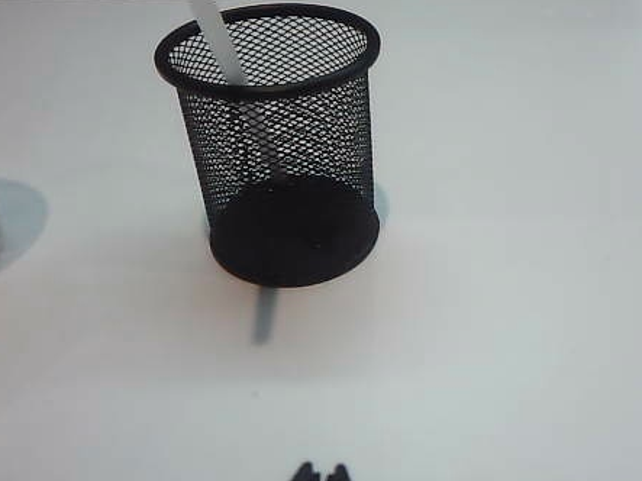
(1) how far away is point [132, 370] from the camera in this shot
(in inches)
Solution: 10.8
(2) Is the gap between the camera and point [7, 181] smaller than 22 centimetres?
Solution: No
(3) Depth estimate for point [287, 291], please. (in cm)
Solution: 30.2
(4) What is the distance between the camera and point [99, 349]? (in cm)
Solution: 28.4
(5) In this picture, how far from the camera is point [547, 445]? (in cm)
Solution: 23.0
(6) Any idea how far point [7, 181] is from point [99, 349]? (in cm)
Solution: 15.5
